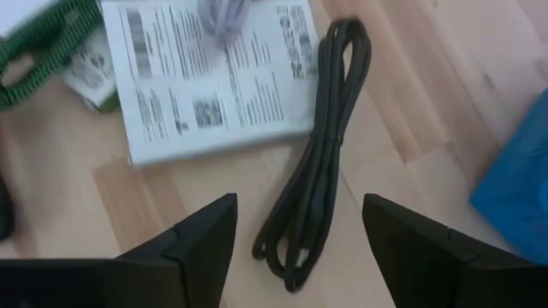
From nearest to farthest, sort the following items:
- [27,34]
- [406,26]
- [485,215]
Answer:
[27,34] → [485,215] → [406,26]

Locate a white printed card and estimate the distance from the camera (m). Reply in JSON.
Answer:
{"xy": [215, 81], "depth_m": 0.145}

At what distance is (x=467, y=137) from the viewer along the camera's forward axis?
0.653 feet

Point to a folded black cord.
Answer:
(318, 167)

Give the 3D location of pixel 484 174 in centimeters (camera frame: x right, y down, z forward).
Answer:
(14.8, 1.3, 19.5)

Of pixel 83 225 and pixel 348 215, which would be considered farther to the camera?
pixel 348 215

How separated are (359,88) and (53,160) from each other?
6.73 inches

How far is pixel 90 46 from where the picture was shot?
147 mm

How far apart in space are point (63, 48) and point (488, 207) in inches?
9.97

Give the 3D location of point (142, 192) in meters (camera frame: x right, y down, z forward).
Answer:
(-0.073, 0.020, 0.152)

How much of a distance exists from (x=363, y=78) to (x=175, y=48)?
0.337 feet

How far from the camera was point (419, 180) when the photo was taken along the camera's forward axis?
18.5cm

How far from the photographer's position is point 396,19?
209mm

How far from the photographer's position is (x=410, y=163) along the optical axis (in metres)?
0.186

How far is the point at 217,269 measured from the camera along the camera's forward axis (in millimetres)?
81

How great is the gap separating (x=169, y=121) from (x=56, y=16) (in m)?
0.075

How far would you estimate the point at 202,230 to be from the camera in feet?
0.238

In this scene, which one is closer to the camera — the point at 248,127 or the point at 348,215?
the point at 248,127

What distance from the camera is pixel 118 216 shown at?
0.147 m
